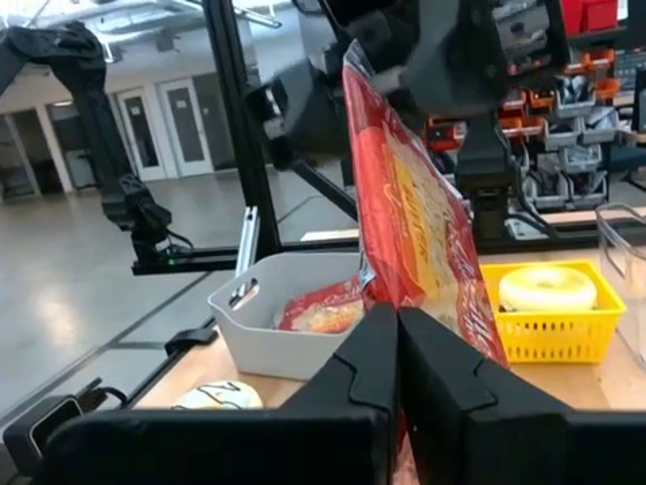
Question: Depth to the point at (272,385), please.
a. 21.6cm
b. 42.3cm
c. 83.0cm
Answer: b

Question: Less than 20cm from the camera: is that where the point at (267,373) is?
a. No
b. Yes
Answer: a

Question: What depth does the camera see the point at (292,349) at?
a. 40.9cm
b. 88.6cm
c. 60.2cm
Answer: a

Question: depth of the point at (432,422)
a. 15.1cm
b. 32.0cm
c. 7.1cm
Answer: c

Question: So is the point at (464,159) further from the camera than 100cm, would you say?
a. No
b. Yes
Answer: a

